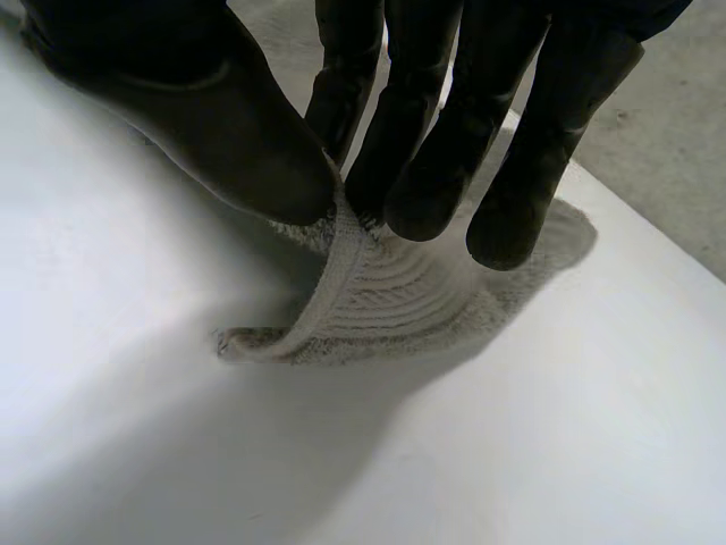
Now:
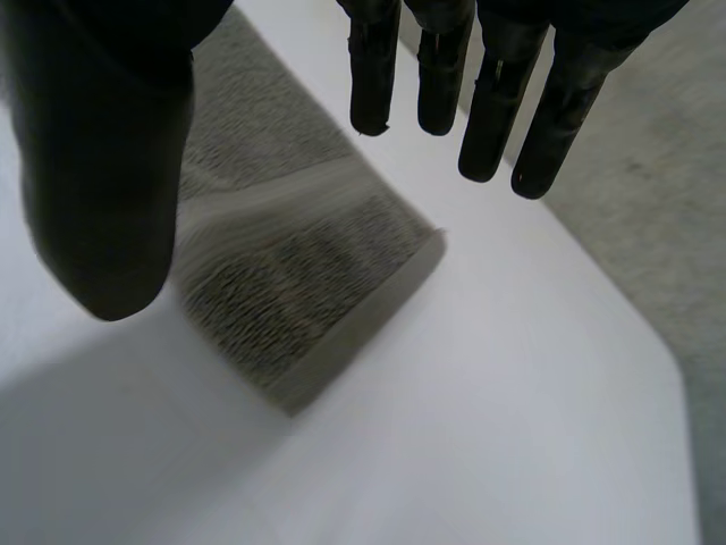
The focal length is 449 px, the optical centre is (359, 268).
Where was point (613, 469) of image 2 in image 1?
out of view
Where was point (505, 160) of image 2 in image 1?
[632, 208]
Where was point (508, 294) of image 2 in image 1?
[683, 348]
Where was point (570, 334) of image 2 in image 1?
out of view
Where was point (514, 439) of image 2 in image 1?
out of view
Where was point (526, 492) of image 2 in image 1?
out of view
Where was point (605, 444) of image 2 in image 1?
out of view
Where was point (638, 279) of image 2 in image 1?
out of view
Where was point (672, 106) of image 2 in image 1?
out of view
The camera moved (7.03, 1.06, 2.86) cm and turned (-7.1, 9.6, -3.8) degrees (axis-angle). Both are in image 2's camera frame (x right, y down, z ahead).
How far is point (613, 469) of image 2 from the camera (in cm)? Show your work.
Same point in image 1: out of view, so can't triangulate
Depth by eye ≈ 33.7 cm
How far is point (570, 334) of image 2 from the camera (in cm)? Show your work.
Same point in image 1: out of view, so can't triangulate
Depth by eye ≈ 41.0 cm
